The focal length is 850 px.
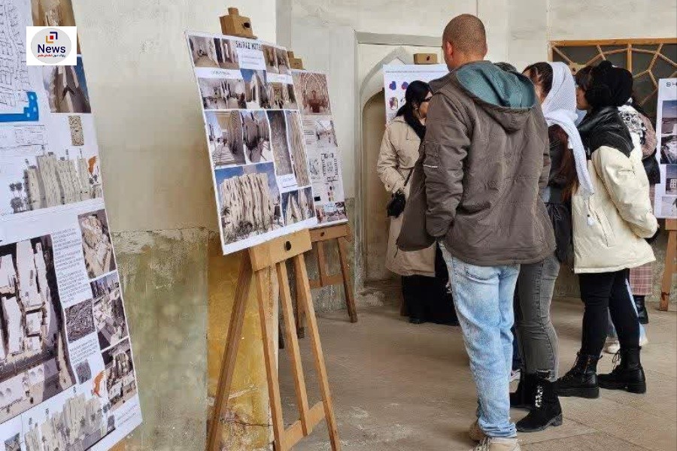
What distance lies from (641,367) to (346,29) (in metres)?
3.26

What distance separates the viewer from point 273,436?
3.39 metres

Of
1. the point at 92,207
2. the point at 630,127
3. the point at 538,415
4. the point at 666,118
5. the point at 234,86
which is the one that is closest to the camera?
the point at 92,207

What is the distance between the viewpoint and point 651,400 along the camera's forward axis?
4.16 meters

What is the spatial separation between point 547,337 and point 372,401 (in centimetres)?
96

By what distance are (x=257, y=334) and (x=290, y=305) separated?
360mm

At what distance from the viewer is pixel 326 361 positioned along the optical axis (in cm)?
489

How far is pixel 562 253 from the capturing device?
3.80 m

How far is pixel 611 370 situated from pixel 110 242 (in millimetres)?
3124

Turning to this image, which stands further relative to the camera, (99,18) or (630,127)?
(630,127)

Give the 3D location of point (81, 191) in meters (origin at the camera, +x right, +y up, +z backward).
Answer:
(-0.68, 0.09, -2.26)

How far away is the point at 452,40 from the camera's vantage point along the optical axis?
10.3ft

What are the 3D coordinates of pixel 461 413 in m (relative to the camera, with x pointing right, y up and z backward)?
(0.57, -0.87, -3.95)

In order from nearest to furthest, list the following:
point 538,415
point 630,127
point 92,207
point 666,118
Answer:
point 92,207, point 538,415, point 630,127, point 666,118

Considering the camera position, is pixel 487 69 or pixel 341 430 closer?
pixel 487 69

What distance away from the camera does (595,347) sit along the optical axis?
4074 mm

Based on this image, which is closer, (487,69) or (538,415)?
(487,69)

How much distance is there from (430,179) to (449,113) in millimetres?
240

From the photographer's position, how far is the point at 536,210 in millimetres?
3279

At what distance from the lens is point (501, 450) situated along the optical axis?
10.6 ft

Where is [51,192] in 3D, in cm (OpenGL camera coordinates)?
(-71, 8, -211)

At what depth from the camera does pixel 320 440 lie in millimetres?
3605

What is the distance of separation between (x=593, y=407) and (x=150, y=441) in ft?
6.84
